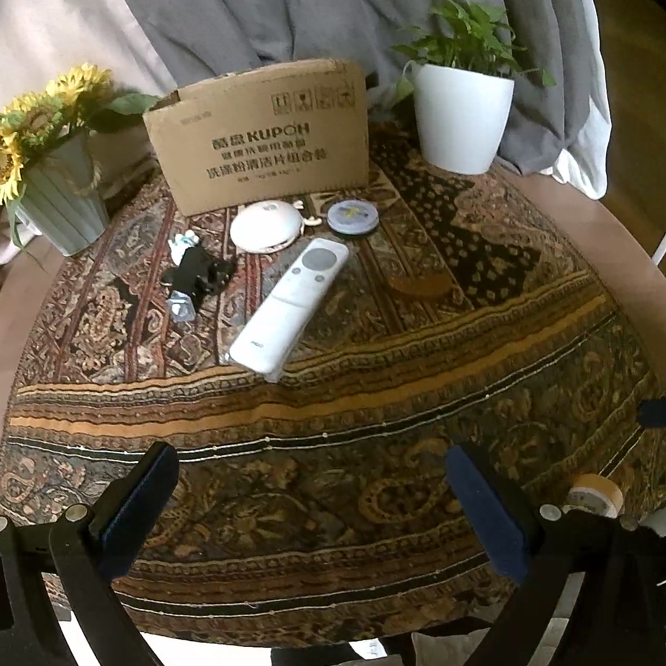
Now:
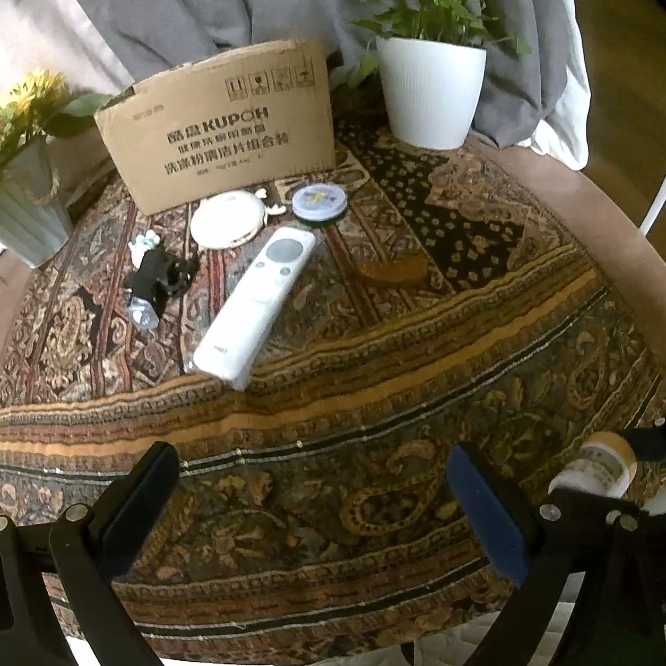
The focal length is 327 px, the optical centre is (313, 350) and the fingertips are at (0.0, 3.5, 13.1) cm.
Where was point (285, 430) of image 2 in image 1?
[312, 421]
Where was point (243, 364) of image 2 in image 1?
[277, 360]
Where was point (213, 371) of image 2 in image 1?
[247, 364]
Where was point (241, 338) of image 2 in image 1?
[276, 336]
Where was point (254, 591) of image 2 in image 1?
[270, 571]
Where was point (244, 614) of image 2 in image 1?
[258, 593]
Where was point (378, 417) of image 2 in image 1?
[398, 415]
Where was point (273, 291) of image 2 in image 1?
[308, 296]
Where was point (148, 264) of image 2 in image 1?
[189, 261]
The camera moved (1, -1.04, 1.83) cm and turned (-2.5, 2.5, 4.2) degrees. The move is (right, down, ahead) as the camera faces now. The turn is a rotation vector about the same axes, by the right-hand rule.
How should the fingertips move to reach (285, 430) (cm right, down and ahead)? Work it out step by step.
In image 1: (312, 421)
Lens distortion: small
With the camera's turn undone = (312, 421) rotated by (2.5, -2.5, -4.2) degrees = (302, 407)
Shift in y = 407 - 430 = -23 px
Pixels from centre = 407 - 350 = 57 px
Depth = (focal length · move down - pixels from centre · move ahead) / shift = (327 · (-1.04) - 57 · 1.83) / (-23) = (-340.08 - 104.31) / (-23) = -444.39 / (-23) = 19.3 cm
Right of the camera = (x - centre x) · depth / focal length = (285 - 313) · 19.3 / 327 = -1.7 cm
Down from the camera = (y - centre y) · depth / focal length = (430 - 350) · 19.3 / 327 = 4.7 cm
From the fingertips = (right, down, depth) - fingertips = (-1.7, 4.7, 19.3) - (0.0, 3.5, 13.1) = (-1.7, 1.2, 6.2) cm
Is that point where the fingertips would close? no
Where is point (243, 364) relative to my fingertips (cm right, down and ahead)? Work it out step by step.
In image 1: (277, 360)
Lens distortion: small
With the camera's turn undone = (277, 360) rotated by (2.5, -2.5, -4.2) degrees = (263, 349)
Shift in x = 263 - 243 = 20 px
Pixels from centre = 263 - 313 = -50 px
Depth = (focal length · move right - pixels from centre · move ahead) / shift = (327 · 1 - (-50) · 1.83) / 20 = (327 - (-91.5)) / 20 = 418.5 / 20 = 20.9 cm
Right of the camera = (x - centre x) · depth / focal length = (243 - 313) · 20.9 / 327 = -4.5 cm
Down from the camera = (y - centre y) · depth / focal length = (364 - 350) · 20.9 / 327 = 0.9 cm
From the fingertips = (right, down, depth) - fingertips = (-4.5, 0.9, 20.9) - (0.0, 3.5, 13.1) = (-4.5, -2.6, 7.8) cm
Is that point where the fingertips would close? no
